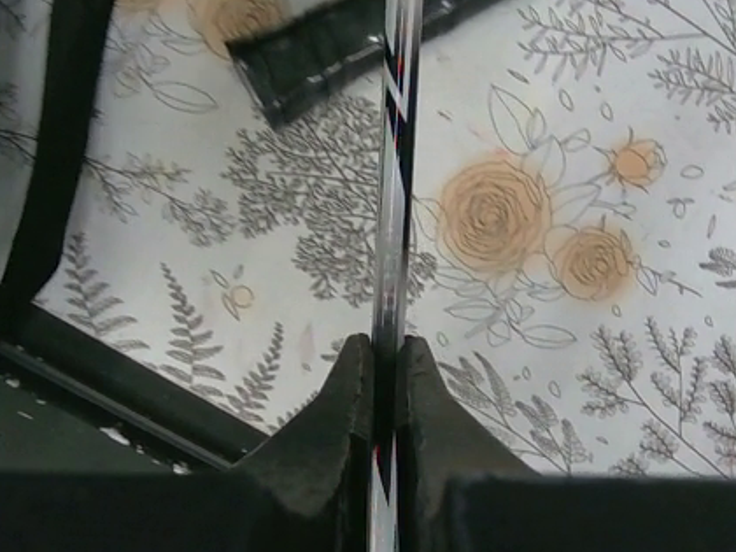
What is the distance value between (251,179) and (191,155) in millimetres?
21

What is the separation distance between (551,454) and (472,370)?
0.154 feet

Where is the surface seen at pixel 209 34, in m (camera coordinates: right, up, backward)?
(-0.050, 0.077, -0.219)

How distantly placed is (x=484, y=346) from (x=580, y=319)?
0.037 m

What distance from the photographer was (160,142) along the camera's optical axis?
0.735 ft

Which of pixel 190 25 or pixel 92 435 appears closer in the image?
pixel 190 25

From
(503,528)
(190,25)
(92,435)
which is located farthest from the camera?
(92,435)

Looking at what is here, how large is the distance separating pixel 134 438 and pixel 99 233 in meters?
0.072

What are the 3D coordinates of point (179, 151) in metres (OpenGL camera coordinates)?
(-0.061, 0.041, -0.225)

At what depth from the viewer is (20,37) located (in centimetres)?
21.4

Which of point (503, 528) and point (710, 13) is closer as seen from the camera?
point (503, 528)

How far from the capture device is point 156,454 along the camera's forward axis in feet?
0.801

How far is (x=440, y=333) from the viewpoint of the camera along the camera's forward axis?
9.66 inches

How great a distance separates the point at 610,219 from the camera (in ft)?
0.798

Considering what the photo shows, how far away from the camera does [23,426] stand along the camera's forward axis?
23.7cm

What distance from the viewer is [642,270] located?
0.248 meters

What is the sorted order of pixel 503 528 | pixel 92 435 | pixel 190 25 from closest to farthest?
1. pixel 503 528
2. pixel 190 25
3. pixel 92 435

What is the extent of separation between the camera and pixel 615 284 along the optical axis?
24.8 centimetres

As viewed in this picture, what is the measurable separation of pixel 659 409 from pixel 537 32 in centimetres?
14.7

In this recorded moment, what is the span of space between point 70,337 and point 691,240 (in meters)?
0.222

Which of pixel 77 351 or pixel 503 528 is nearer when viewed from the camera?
pixel 503 528

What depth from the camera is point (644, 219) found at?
244mm

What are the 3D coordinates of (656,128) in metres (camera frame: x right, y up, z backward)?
(0.102, 0.052, -0.238)
